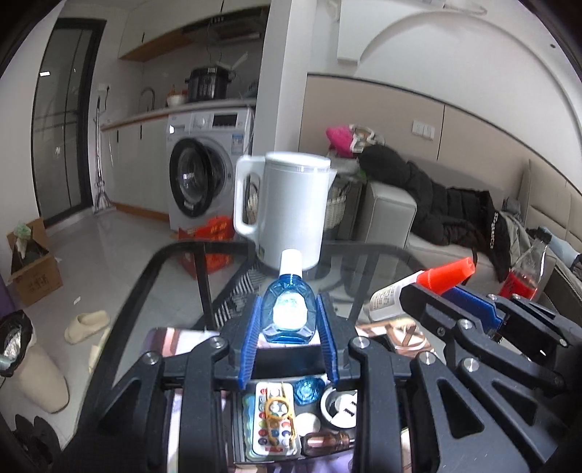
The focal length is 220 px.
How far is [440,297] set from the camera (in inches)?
3.80

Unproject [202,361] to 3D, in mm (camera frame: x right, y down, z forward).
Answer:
(-30, 42, 66)

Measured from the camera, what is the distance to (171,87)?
1.564 metres

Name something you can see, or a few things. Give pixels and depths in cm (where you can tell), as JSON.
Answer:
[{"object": "red-capped bottle", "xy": [429, 284], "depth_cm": 10.9}, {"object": "blue cap", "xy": [309, 389], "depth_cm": 21.6}, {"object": "small blue bottle", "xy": [288, 309], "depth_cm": 11.2}, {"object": "black box", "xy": [238, 429], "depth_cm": 14.8}, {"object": "glass table", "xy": [364, 262]}, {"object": "white kettle", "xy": [291, 204], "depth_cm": 40.9}]

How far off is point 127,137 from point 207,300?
1.747 metres

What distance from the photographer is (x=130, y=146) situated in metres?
1.408

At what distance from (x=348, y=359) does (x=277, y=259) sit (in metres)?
0.389

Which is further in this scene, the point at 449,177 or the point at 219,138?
the point at 449,177

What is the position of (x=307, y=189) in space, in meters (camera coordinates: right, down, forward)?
(0.033, -0.095, 0.399)

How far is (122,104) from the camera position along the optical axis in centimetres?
152.4

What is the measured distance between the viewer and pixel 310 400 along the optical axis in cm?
20.7

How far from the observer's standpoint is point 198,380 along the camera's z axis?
57 mm

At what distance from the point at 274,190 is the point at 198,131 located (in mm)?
1001

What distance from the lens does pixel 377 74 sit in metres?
1.183

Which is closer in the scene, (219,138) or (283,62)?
(283,62)

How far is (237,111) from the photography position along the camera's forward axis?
1023 millimetres

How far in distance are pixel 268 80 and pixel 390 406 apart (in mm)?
1253

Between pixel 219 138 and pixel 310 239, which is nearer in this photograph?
pixel 310 239
